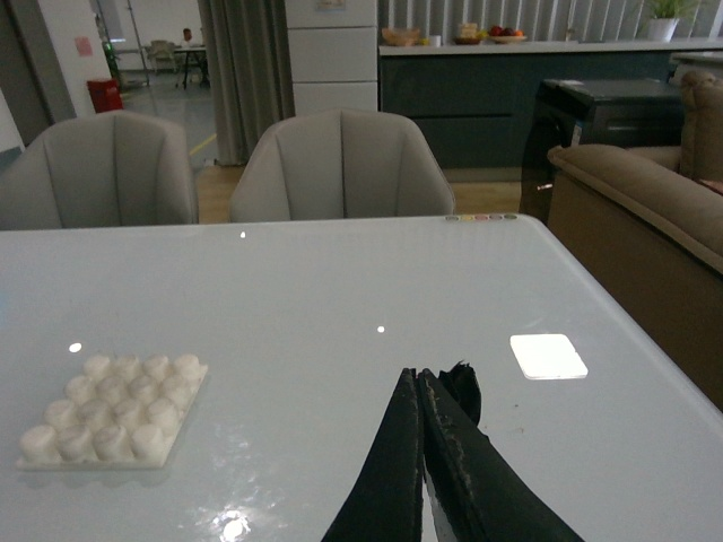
**Question:** How much more distant from the viewpoint is pixel (113, 151) than pixel (523, 346) (cm)? Digits only.
**Answer:** 48.3

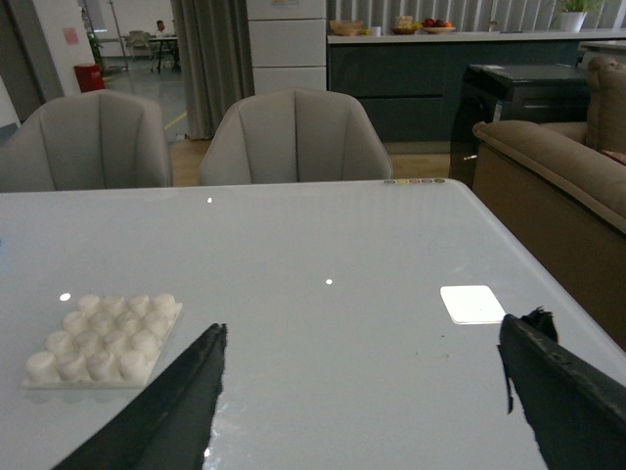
**Question:** How much more distant from the viewpoint is pixel (247, 149) than pixel (123, 232) (cm)? Digits only.
**Answer:** 29.5

